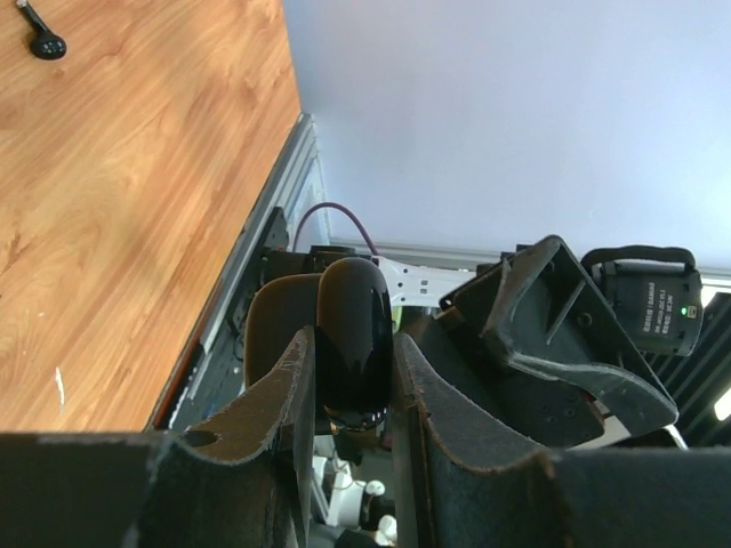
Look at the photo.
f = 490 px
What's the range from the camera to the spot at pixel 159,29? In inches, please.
approx. 15.5 inches
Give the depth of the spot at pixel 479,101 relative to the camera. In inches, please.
approx. 29.2 inches
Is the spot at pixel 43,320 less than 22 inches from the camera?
yes
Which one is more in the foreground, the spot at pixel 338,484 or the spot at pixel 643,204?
the spot at pixel 643,204
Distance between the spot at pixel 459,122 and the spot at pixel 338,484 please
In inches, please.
approx. 33.6 inches
